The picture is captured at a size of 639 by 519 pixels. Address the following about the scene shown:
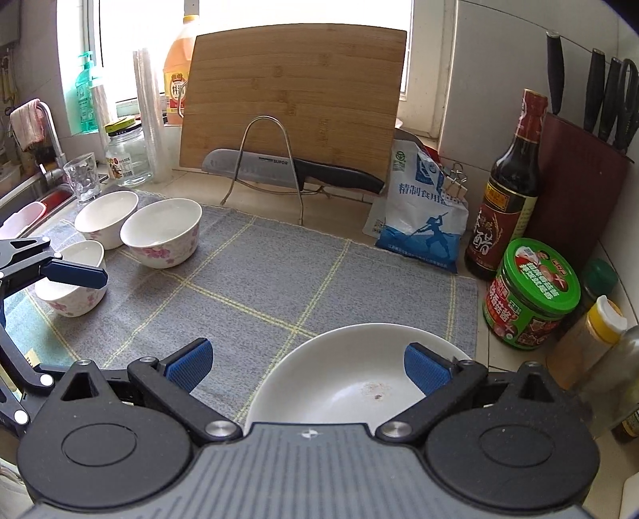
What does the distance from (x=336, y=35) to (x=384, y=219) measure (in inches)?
11.05

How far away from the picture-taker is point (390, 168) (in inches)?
14.76

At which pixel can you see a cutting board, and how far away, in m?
(296, 100), 0.373 m

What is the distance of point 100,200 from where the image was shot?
390mm

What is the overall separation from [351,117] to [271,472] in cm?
40.7

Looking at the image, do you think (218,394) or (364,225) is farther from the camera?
(364,225)

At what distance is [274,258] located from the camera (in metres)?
0.366

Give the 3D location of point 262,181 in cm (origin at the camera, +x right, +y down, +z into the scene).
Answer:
(-7.1, -14.0, 43.1)

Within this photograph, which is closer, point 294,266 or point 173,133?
point 294,266

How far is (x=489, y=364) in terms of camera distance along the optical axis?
25.0 centimetres

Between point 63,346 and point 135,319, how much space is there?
104 millimetres

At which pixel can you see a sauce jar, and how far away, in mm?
[531, 296], 217 mm

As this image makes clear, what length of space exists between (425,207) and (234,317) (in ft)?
0.853

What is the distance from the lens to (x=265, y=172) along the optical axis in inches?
16.53

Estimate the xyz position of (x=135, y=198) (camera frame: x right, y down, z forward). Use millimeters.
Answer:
(-268, -116, 393)

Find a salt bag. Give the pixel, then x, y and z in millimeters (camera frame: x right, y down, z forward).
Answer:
[419, 216], at (137, -71, 346)

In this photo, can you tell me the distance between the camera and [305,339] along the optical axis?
277 millimetres

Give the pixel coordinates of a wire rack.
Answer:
(285, 146)

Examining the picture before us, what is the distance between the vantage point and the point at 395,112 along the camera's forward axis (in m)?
0.339

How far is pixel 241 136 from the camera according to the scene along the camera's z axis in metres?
0.416

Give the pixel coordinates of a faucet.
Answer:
[56, 140]

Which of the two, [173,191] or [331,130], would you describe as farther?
[173,191]

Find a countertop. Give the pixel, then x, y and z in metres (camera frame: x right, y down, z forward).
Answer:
(485, 339), at (0.188, 0.070, 0.273)
